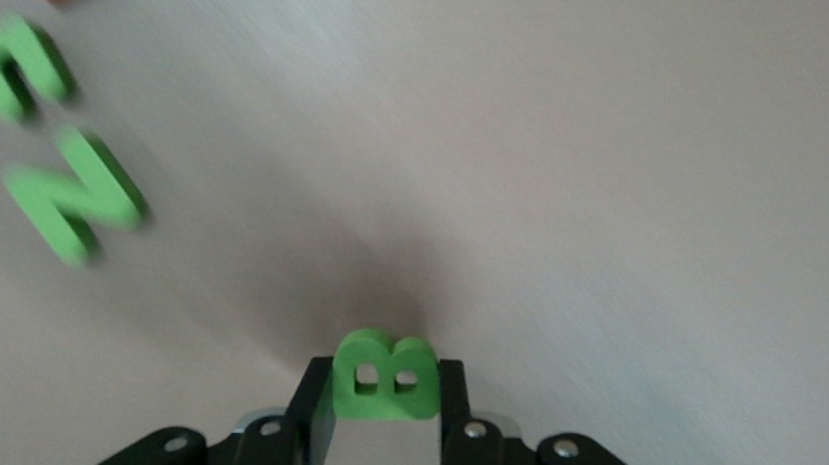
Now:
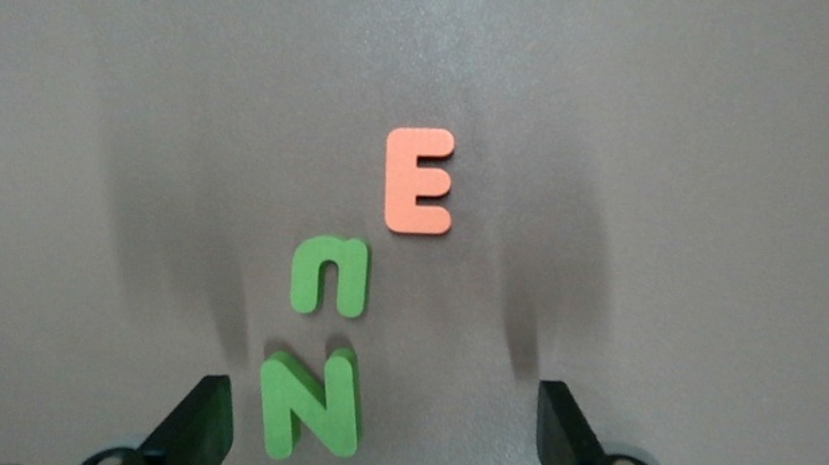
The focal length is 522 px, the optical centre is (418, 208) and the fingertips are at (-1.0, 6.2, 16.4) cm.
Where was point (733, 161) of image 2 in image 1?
out of view
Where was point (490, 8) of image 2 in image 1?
out of view
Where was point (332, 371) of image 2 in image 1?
[76, 159]
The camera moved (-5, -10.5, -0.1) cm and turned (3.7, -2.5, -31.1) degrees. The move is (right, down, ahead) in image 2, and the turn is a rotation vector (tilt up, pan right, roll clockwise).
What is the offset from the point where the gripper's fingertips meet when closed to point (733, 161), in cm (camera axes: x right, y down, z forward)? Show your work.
Same point in image 1: out of view, so can't triangulate
Estimated depth ≈ 16.0 cm
Right of the camera = (x − centre x) × depth ÷ focal length = (733 − 418) × 16.0 ÷ 522 = 9.7 cm
Down from the camera = (y − centre y) × depth ÷ focal length = (161 − 208) × 16.0 ÷ 522 = -1.4 cm
From the fingertips = (right, down, depth) − fingertips = (9.7, -1.4, 16.0) − (-1.0, 6.2, 16.4) = (10.7, -7.6, -0.4) cm
Between the fingers? no
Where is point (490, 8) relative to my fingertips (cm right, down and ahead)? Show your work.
Same point in image 1: out of view, so can't triangulate
Estimated depth ≈ 16.2 cm
Right of the camera = (x − centre x) × depth ÷ focal length = (490 − 418) × 16.2 ÷ 522 = 2.2 cm
Down from the camera = (y − centre y) × depth ÷ focal length = (8 − 208) × 16.2 ÷ 522 = -6.2 cm
From the fingertips = (right, down, depth) − fingertips = (2.2, -6.2, 16.2) − (-1.0, 6.2, 16.4) = (3.2, -12.4, -0.2) cm
Between the fingers? no
